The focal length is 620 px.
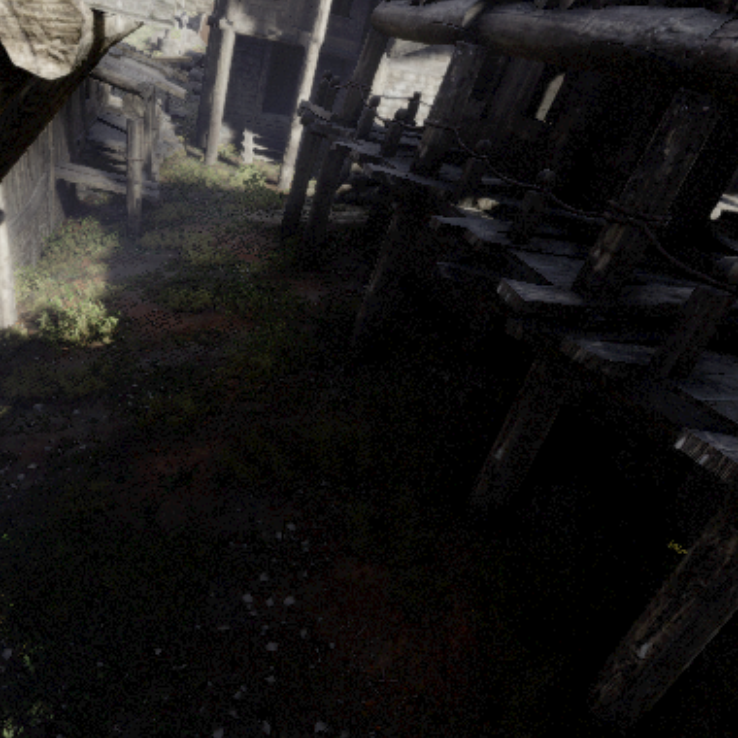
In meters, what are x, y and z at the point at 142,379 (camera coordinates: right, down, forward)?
(-3.66, 0.18, 9.58)

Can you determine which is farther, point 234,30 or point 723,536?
point 234,30

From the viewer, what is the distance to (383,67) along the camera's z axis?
20866 millimetres

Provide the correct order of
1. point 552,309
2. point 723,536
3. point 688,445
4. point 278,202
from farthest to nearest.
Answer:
point 278,202 > point 552,309 > point 723,536 > point 688,445

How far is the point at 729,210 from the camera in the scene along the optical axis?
597 inches

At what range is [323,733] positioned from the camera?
4.84 metres

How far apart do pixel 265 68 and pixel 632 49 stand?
21.1 m

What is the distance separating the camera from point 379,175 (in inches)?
360

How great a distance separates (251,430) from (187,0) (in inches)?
199

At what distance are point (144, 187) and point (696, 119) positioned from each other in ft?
46.6

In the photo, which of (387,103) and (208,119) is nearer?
(387,103)

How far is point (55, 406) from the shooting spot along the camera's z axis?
909 centimetres

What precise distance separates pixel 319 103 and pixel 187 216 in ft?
16.5

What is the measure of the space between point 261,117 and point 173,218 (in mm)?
9575

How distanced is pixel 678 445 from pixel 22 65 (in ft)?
13.1

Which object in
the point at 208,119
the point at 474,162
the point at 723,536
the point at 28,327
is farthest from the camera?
the point at 208,119

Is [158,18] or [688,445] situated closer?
[158,18]

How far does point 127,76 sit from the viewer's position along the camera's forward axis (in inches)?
576

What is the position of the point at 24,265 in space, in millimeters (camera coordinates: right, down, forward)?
(-7727, -2313, 13160)

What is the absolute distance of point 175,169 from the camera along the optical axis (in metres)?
22.1

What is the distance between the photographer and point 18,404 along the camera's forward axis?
9.14 meters

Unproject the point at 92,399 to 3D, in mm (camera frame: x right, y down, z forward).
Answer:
(-4390, 477, 9293)

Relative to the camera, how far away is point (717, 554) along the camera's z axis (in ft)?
14.6
